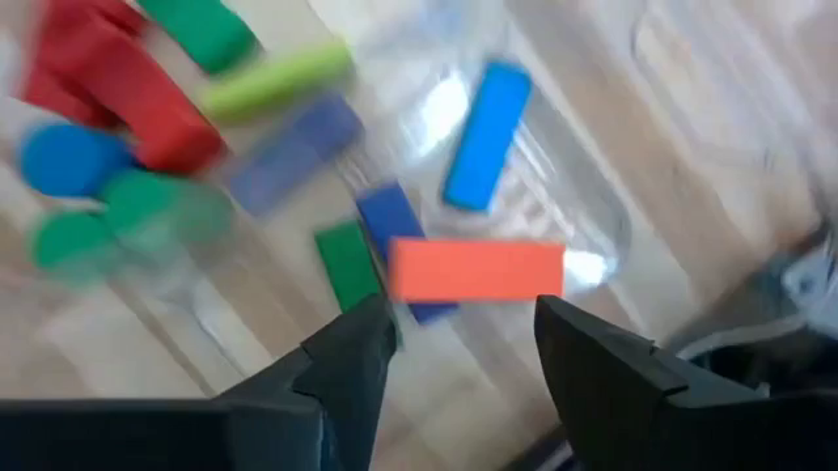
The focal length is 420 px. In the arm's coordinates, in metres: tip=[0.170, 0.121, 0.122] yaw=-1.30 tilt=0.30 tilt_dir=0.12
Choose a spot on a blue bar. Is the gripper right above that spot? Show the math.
Blue bar: pixel (487, 131)
Where the gripper would land: (433, 257)
Gap right in the image ≈ 0.027 m
Gap up in the image ≈ 0.068 m
Image right, in the arm's axes = (cos(yaw), sin(yaw)) = (cos(-1.30), sin(-1.30)) = (0.267, -0.964)
Image up, in the arm's axes = (-sin(yaw), cos(yaw)) = (0.964, 0.267)
Move = gap right × image right + gap up × image up = 0.027 × (0.267, -0.964) + 0.068 × (0.964, 0.267) = (0.073, -0.008) m
Target = tip + move = (0.170, 0.121) + (0.073, -0.008) = (0.243, 0.113) m
Length of the move = √(0.073² + (-0.008)²) = 0.073 m
Lined up (within 0.02 m)? 0.073 ≥ 0.02, so no
